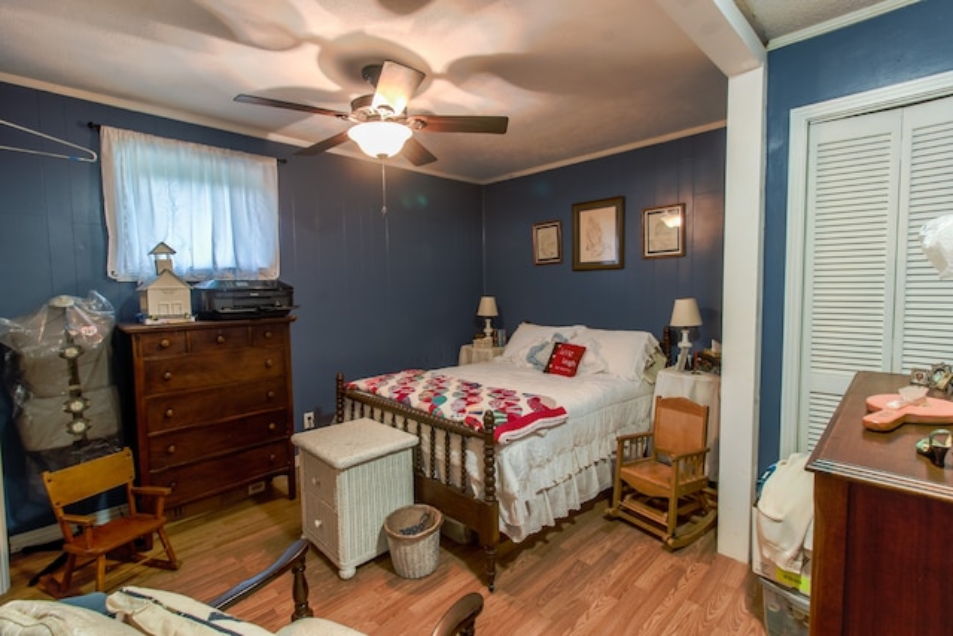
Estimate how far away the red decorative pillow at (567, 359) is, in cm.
344.3
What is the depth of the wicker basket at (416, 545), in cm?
219.3
